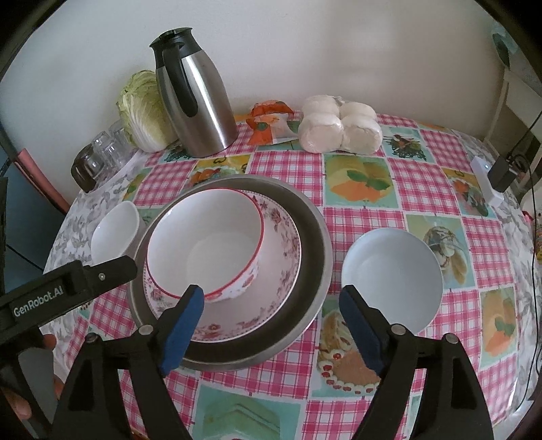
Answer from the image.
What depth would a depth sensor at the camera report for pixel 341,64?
340mm

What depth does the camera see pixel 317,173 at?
314mm

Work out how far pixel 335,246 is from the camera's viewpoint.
250mm

